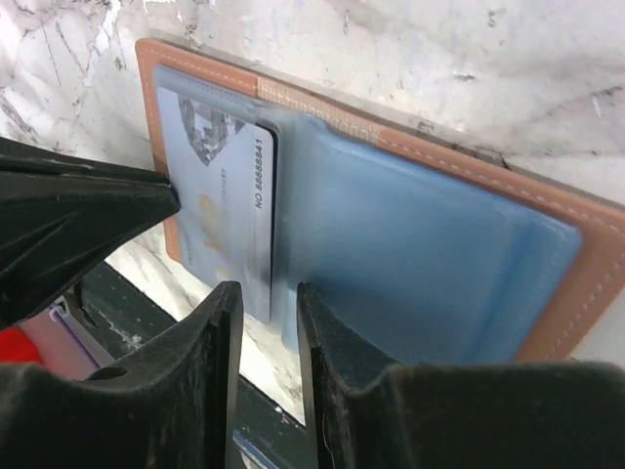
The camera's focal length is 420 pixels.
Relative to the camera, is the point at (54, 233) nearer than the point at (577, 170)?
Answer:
No
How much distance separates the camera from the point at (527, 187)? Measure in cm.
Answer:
~9 cm
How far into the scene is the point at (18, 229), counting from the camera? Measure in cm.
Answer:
~14 cm
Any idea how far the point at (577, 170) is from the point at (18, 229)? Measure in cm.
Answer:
~16 cm
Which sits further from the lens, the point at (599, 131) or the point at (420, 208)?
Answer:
The point at (420, 208)
